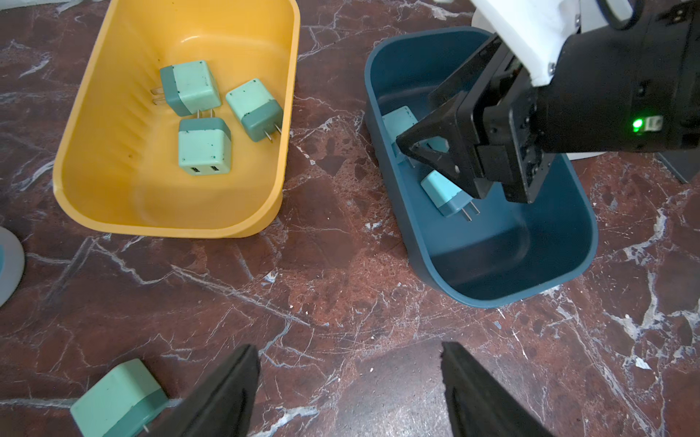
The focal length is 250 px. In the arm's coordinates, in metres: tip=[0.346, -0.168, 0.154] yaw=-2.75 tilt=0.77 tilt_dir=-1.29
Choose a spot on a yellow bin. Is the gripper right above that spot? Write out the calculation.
Yellow bin: at (122, 187)
Spot straight below the gripper: (332, 320)
Gap right in the image ≈ -0.194 m
Gap up in the image ≈ 0.110 m
Image right, in the arm's axes = (cos(yaw), sin(yaw)) = (cos(-2.75), sin(-2.75)) = (-0.924, -0.382)
Image up, in the arm's axes = (-sin(yaw), cos(yaw)) = (0.382, -0.924)
Move = gap right * image right + gap up * image up = -0.194 * (-0.924, -0.382) + 0.110 * (0.382, -0.924) = (0.221, -0.028) m
Target = tip + move = (0.346, -0.168) + (0.221, -0.028) = (0.567, -0.196) m
Length of the move = sqrt(0.221^2 + (-0.028)^2) = 0.223 m
Lined up (within 0.02 m)? 0.223 >= 0.02, so no
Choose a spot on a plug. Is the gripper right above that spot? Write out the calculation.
Plug: at (188, 91)
Spot straight below the gripper: (332, 320)
Gap right in the image ≈ -0.146 m
Gap up in the image ≈ 0.202 m
Image right, in the arm's axes = (cos(yaw), sin(yaw)) = (cos(-2.75), sin(-2.75)) = (-0.924, -0.382)
Image up, in the arm's axes = (-sin(yaw), cos(yaw)) = (0.382, -0.924)
Move = gap right * image right + gap up * image up = -0.146 * (-0.924, -0.382) + 0.202 * (0.382, -0.924) = (0.212, -0.131) m
Target = tip + move = (0.346, -0.168) + (0.212, -0.131) = (0.558, -0.299) m
Length of the move = sqrt(0.212^2 + (-0.131)^2) = 0.249 m
Lined up (within 0.02 m)? 0.249 >= 0.02, so no
